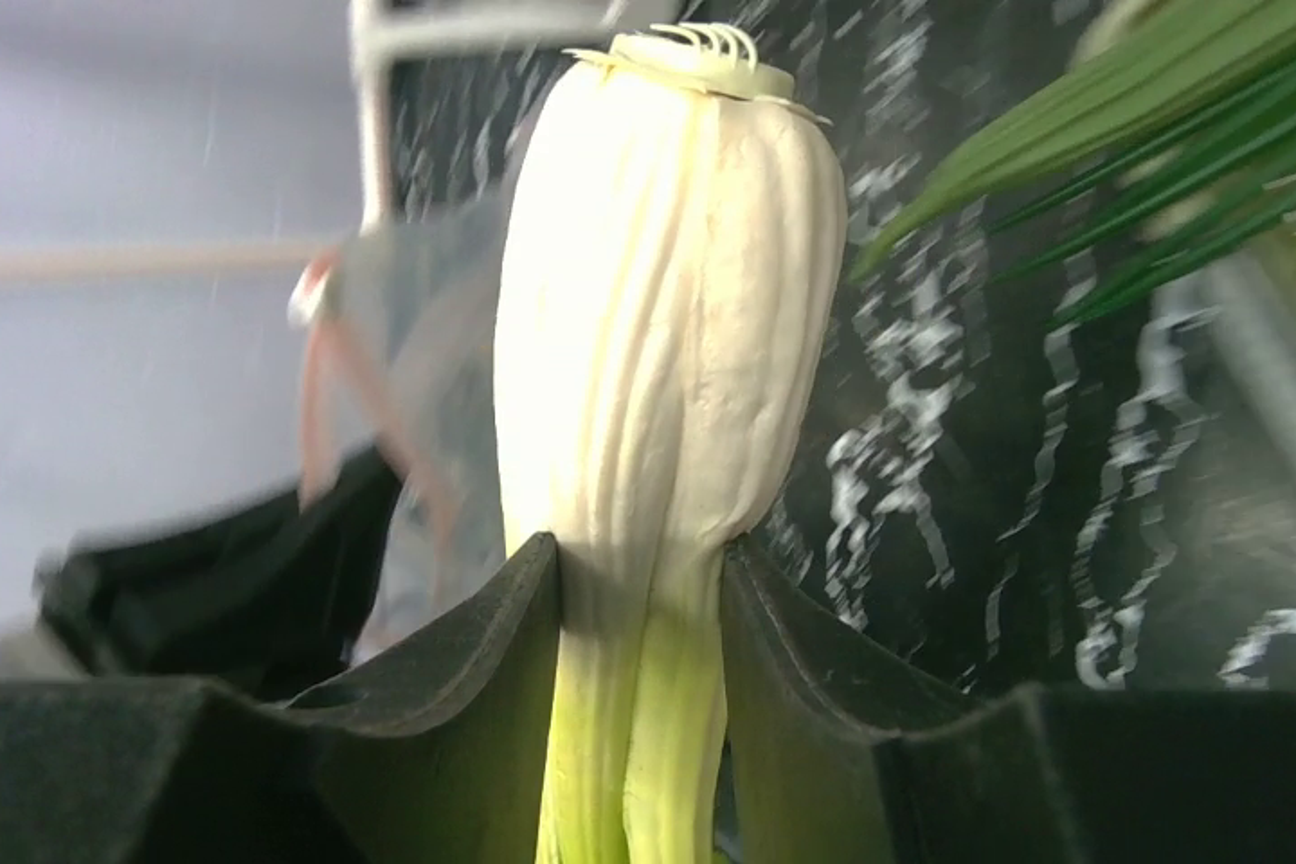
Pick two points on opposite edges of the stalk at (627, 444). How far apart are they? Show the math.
Actual span ≈ 5.1 cm
Opposite edges: (498, 420), (784, 474)
Span in pixels = √((784 − 498)² + (474 − 420)²) = 291 px
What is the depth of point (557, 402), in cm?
13.0
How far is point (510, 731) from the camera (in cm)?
9.1
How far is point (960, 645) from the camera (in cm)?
38.4
